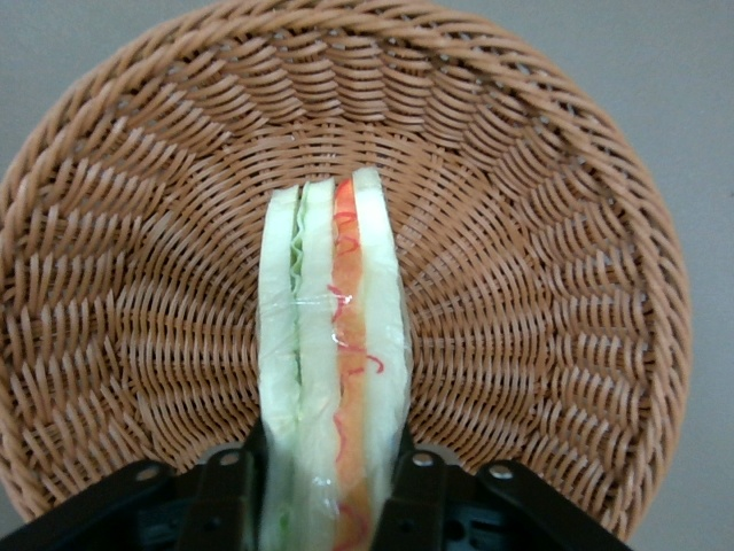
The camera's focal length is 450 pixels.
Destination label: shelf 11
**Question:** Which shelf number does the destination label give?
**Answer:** The label gives shelf 11.

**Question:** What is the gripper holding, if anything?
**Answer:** The gripper is holding a sandwich in clear plastic wrap.

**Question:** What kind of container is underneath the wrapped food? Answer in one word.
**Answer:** Basket

**Question:** Pixel (681, 269) or the sandwich at (333, 344), farther from camera?
**Answer:** pixel (681, 269)

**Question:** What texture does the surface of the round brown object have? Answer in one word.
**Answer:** Woven

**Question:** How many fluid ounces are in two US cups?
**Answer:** 16 fluid ounces

